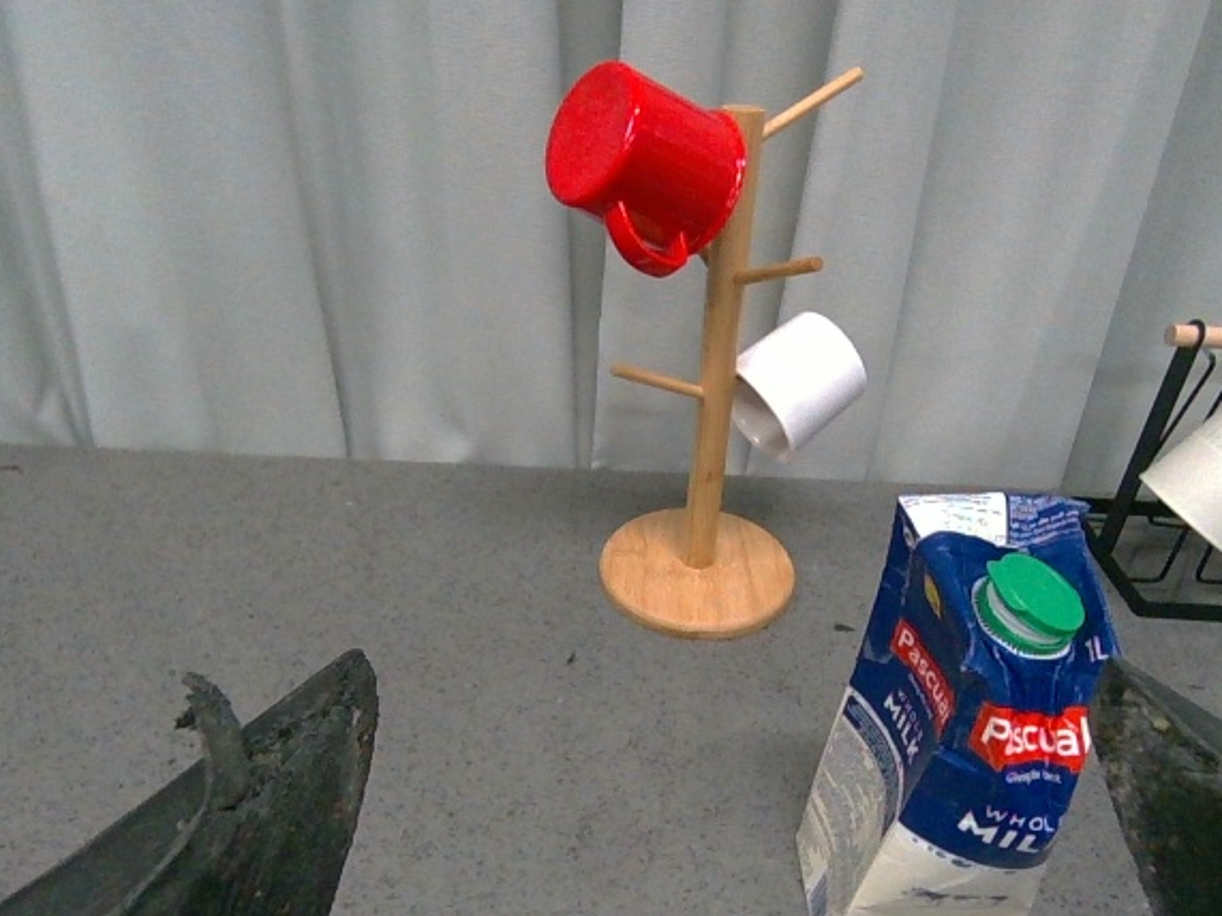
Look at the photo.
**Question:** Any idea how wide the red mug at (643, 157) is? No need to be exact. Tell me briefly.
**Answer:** I'd say 4 inches.

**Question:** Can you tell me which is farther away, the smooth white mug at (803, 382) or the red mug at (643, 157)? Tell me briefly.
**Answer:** The smooth white mug is further away.

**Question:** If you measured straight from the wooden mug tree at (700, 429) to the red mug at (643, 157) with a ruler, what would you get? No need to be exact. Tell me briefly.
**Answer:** It comes to 7 inches.

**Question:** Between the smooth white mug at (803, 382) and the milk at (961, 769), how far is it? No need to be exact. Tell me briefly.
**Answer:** Roughly 11 inches in a straight line.

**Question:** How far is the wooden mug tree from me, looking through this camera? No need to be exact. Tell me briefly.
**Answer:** Somewhere near 20 inches.

